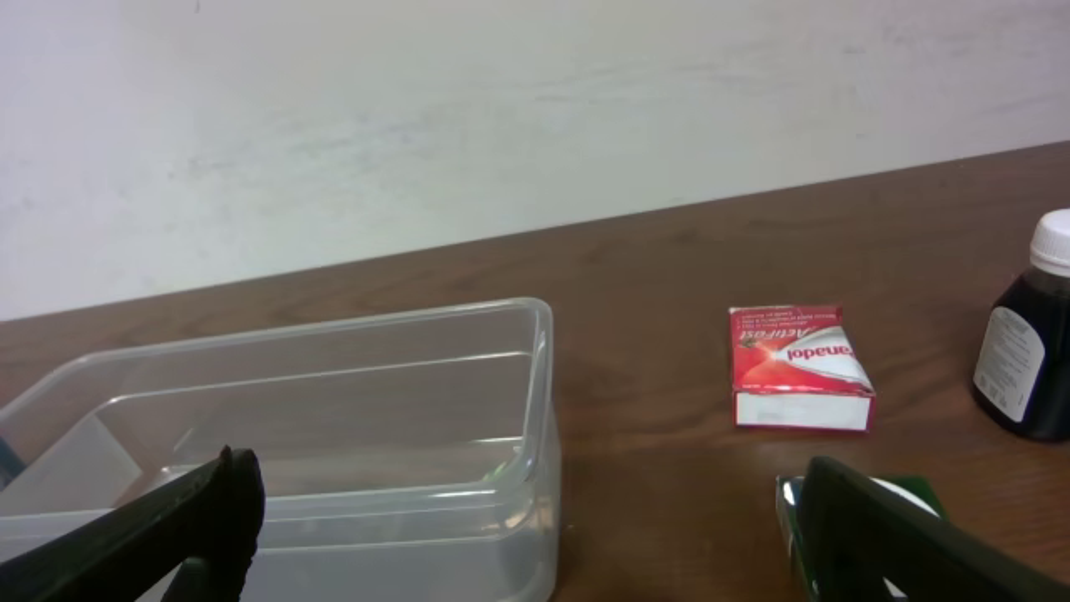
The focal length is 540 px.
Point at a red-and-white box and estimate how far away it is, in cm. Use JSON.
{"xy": [799, 382], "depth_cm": 29.5}
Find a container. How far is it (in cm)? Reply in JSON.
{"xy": [388, 408], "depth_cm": 33.4}
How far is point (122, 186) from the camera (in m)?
0.61
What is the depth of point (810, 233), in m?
0.50
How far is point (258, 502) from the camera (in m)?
0.09
